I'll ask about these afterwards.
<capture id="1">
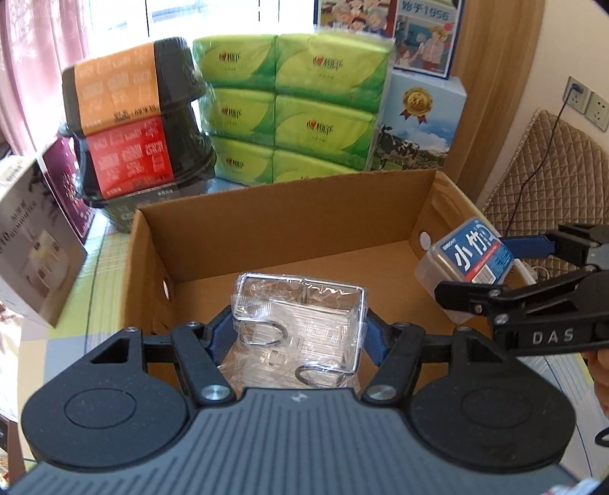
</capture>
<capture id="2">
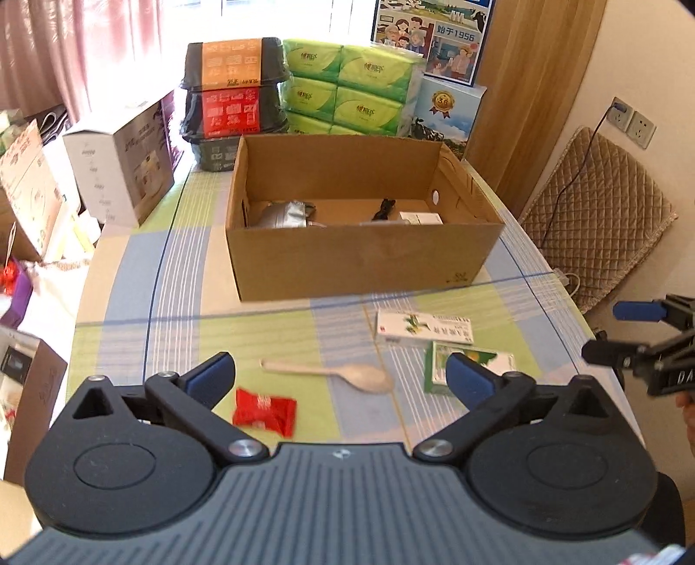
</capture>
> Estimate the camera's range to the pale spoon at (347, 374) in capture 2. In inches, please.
13.6 inches
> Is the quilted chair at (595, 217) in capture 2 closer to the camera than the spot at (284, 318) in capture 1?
No
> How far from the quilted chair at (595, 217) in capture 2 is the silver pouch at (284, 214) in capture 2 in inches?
34.8 inches
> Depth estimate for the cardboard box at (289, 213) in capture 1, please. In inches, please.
11.6 inches
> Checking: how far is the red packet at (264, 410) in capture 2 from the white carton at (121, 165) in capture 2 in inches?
15.5 inches
